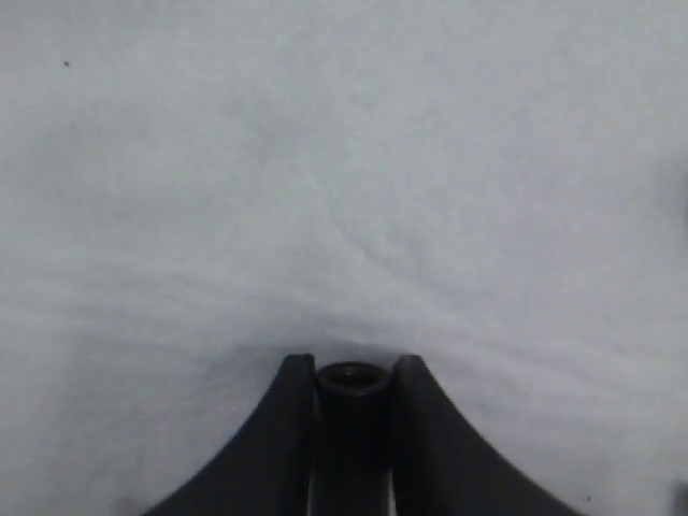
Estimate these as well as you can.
Next, the distance between pixel (119, 149) and the black sleeve located at (354, 401). Report lengths in inches. Roughly is fine. Write numbers in words. three inches
Distance of pixel (119, 149) from the lens, in inches? Roughly is fine. Write numbers in words. five inches
What's the distance from my viewpoint to the black sleeve located at (354, 401), in inches? Roughly is fine. Write numbers in words. four inches
What's the depth of pixel (213, 205) in this frame, in inches? Roughly is fine. Write numbers in words. five inches
Need to know if pixel (550, 98) is further from the camera than pixel (419, 450). yes
What is the depth value of pixel (657, 185), in inches? Roughly is fine. Write numbers in words. five inches
